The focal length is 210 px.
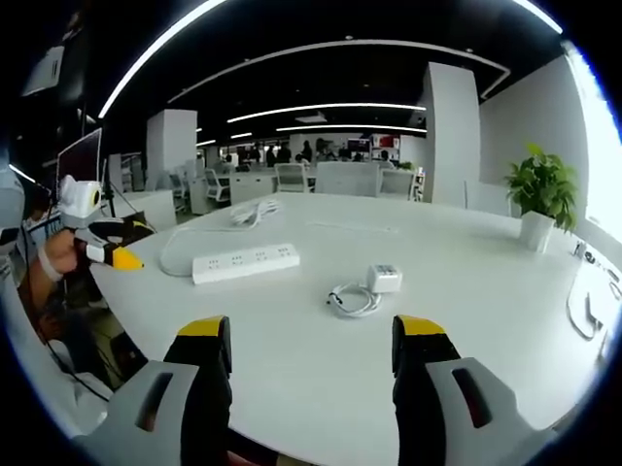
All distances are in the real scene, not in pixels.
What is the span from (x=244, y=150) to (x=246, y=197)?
2.348 m

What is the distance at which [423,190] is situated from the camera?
2.842 meters

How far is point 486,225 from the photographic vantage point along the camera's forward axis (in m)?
0.635

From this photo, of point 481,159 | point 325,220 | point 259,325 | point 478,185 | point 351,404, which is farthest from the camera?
point 481,159

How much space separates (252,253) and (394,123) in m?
5.063

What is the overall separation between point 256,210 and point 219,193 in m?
2.918

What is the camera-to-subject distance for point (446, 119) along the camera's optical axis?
1.988m

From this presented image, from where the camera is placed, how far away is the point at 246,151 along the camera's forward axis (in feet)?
15.512

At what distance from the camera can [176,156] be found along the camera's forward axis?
3.628 m

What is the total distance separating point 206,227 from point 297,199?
20.73 inches

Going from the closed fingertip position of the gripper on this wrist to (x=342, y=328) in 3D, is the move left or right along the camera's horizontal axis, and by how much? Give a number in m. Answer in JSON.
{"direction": "right", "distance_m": 0.028}

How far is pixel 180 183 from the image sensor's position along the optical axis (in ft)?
11.643

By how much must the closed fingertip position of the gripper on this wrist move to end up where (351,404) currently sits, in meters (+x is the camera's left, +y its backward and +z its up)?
(-0.025, -0.008, -0.103)

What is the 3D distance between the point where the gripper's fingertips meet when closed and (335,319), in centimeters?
14.1

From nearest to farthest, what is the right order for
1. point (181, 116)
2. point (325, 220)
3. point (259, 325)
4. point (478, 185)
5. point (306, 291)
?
point (259, 325), point (306, 291), point (325, 220), point (478, 185), point (181, 116)

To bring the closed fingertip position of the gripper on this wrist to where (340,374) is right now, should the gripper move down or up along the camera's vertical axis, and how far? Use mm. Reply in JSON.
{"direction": "down", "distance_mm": 90}

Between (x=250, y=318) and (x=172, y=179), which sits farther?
(x=172, y=179)

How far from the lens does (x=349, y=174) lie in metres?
1.399

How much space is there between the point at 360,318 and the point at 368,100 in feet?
16.124

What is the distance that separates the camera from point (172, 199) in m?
1.827

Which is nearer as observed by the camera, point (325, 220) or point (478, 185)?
point (325, 220)

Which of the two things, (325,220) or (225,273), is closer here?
(225,273)

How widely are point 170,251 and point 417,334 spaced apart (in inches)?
21.78

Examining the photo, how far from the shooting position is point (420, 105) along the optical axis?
3487 mm

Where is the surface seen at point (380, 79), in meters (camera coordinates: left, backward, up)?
(-1.313, -2.945, 2.905)

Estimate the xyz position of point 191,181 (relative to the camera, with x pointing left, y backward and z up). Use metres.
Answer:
(2.312, -3.417, 0.984)

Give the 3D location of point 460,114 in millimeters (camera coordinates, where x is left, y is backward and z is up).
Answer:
(-1990, -1864, 1578)
